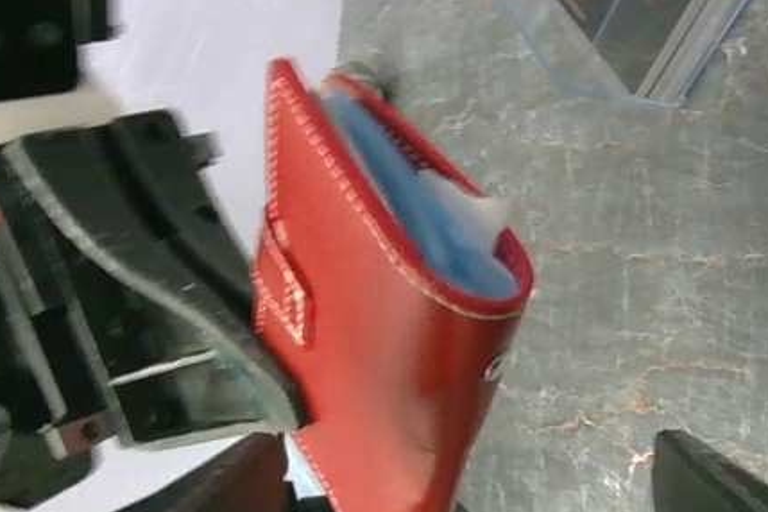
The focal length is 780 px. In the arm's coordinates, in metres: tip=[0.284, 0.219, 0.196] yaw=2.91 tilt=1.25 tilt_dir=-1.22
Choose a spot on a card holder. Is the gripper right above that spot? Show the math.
Card holder: pixel (391, 344)
Where the gripper would land: (474, 445)
Gap right in the picture ≈ -0.005 m
Gap up in the picture ≈ 0.019 m
Picture right, in the arm's axes = (cos(yaw), sin(yaw)) = (cos(2.91), sin(2.91)) = (-0.973, 0.230)
Picture up, in the arm's axes = (-sin(yaw), cos(yaw)) = (-0.230, -0.973)
Move = gap right * picture right + gap up * picture up = -0.005 * (-0.973, 0.230) + 0.019 * (-0.230, -0.973) = (0.000, -0.020) m
Target = tip + move = (0.284, 0.219) + (0.000, -0.020) = (0.284, 0.199) m
Length of the move = sqrt(0.000^2 + (-0.020)^2) = 0.02000 m
Lined up (within 0.02 m)? 0.02000 >= 0.02, so no
